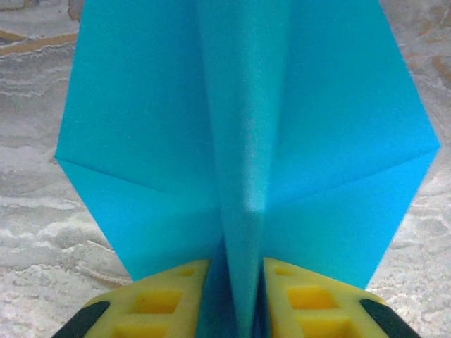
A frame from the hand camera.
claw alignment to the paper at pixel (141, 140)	1.0 inches to the left; 1.9 inches up
